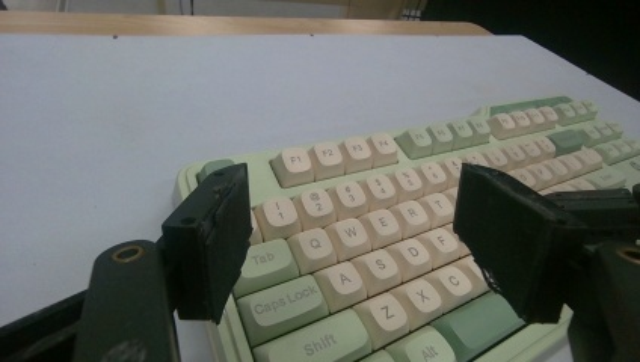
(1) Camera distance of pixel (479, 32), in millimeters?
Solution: 577 mm
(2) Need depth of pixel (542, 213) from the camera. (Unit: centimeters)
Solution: 6.9 cm
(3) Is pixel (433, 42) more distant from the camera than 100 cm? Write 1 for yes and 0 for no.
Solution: 0
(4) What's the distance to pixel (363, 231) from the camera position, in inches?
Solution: 5.9 in
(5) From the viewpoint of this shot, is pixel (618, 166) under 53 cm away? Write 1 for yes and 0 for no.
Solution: 1
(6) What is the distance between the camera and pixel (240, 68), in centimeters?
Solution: 29.7 cm
